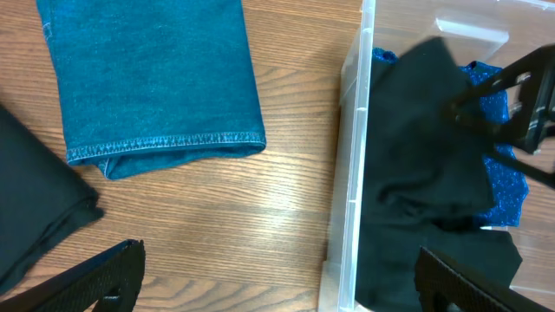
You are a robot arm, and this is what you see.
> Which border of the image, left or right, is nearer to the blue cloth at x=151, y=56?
left
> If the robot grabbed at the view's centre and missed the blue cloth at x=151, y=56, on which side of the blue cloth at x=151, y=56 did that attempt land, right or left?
right
